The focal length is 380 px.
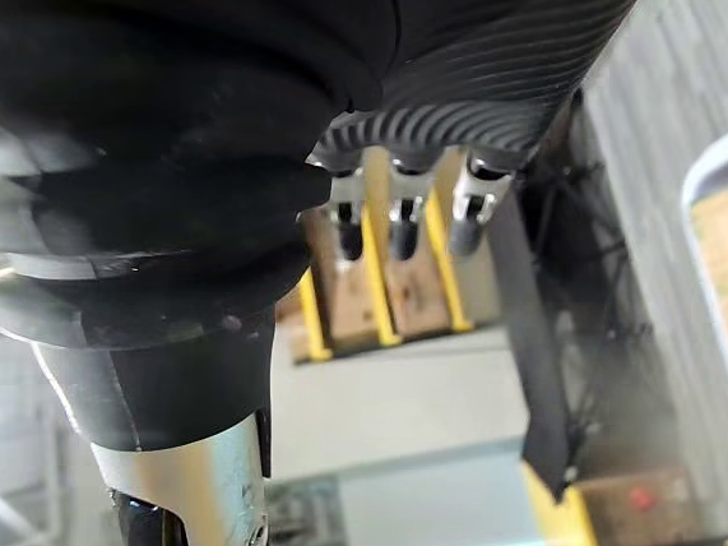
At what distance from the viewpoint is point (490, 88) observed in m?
0.065

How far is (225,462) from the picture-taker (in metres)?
0.076

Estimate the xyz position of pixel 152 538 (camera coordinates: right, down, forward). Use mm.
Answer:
(-45, 56, 77)

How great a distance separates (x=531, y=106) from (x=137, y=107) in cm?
6.2

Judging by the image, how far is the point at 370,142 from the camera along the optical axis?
0.084 meters

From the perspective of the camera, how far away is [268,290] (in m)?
0.066

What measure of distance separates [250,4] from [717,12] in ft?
4.199

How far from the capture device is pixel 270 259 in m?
0.067

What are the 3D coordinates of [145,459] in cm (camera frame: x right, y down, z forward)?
(-4.1, 3.5, 7.0)

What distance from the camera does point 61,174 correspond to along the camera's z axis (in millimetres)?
43

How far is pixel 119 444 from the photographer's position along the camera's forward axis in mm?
69

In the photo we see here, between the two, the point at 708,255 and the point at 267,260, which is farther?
the point at 708,255

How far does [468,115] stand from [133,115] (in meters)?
0.054

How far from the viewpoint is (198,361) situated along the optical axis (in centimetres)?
6.5

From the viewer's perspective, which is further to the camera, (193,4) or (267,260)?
(267,260)

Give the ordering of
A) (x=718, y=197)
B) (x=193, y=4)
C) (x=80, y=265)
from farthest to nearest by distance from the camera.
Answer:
1. (x=718, y=197)
2. (x=80, y=265)
3. (x=193, y=4)

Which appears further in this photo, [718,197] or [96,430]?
[718,197]

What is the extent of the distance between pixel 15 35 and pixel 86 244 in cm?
2.2

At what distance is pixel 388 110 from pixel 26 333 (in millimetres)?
69

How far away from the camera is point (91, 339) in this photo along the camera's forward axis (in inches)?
2.25

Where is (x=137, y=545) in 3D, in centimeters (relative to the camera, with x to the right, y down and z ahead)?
(-4.9, 5.9, 7.9)

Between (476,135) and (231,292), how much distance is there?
0.186 ft

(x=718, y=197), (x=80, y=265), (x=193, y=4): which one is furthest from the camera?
(x=718, y=197)
